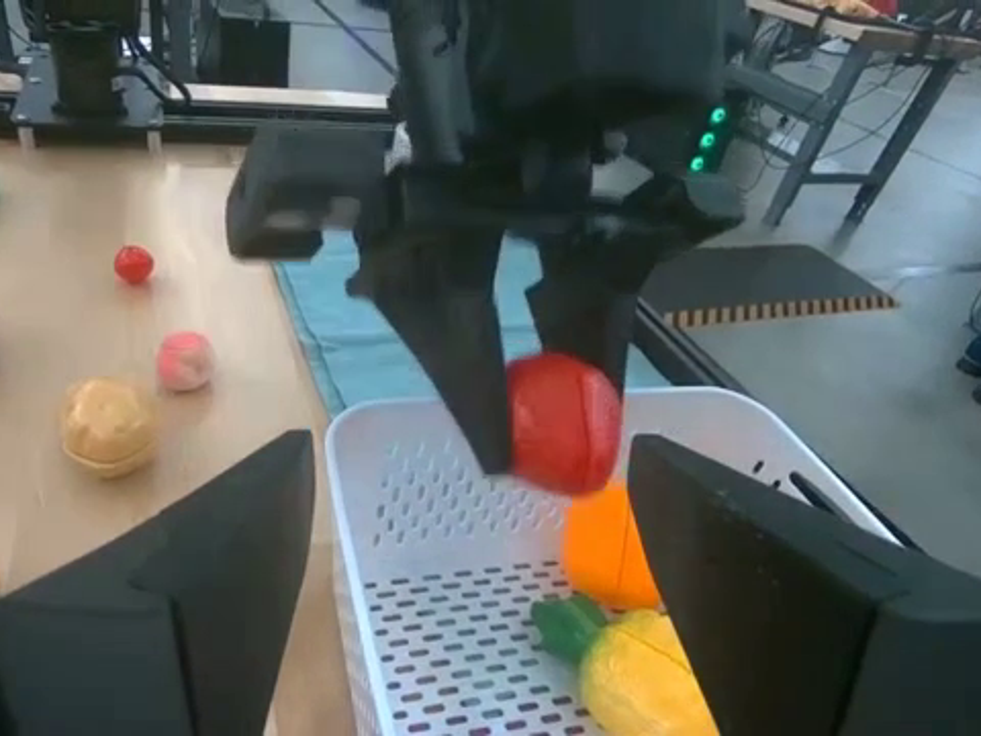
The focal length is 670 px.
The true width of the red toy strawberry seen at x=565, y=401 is 0.033 m.
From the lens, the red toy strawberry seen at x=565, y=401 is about 0.198 m away.
